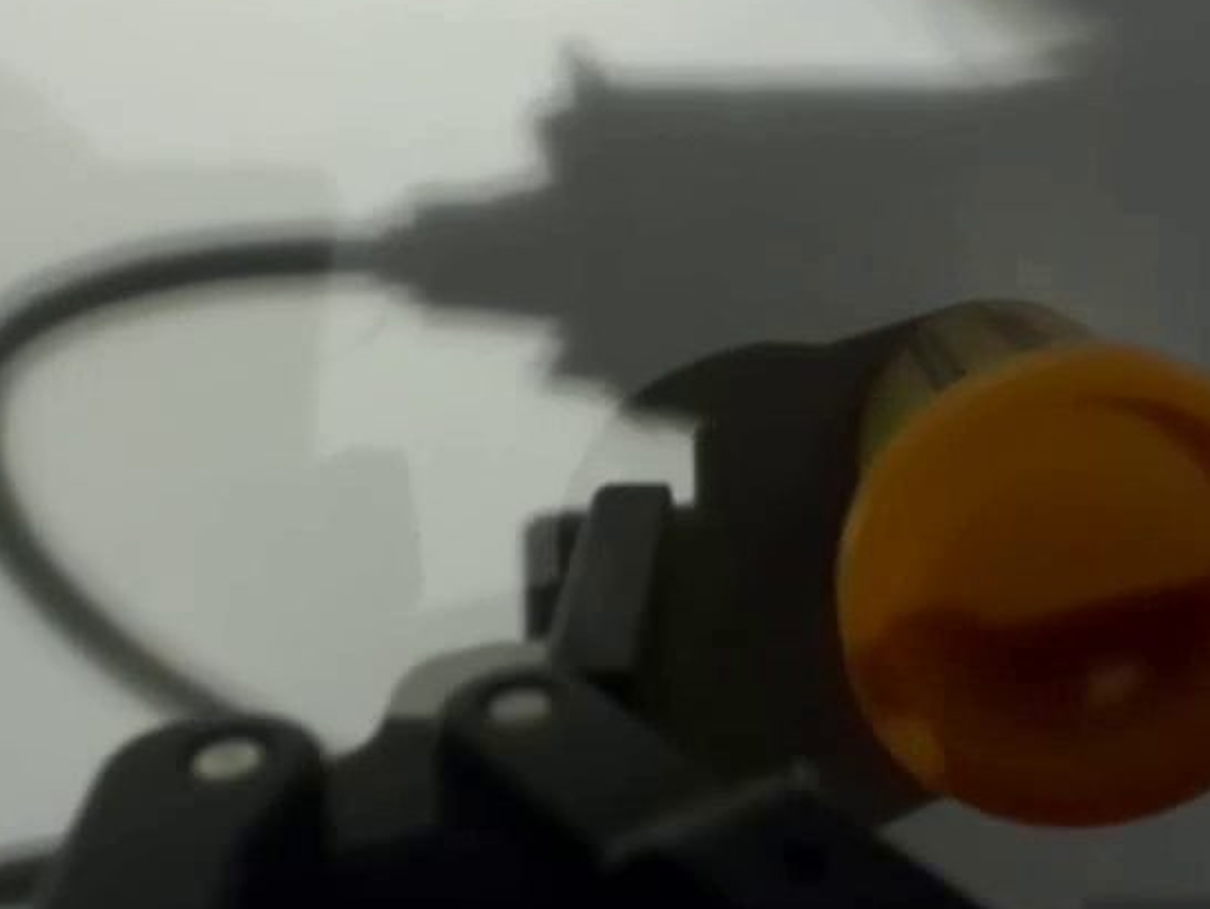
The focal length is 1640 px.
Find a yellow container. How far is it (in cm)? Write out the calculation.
Location: (1083, 534)
Endpoints: (987, 811), (1160, 356)
Apparent span = √((1160 - 987)² + (811 - 356)²) = 487 px
True span ≈ 5.0 cm
Distance = focal length × true span / apparent span = 1640 × 5.0 / 487 = 16.8 cm
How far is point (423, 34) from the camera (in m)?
0.20
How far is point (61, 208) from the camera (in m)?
0.20
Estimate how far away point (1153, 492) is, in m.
0.17
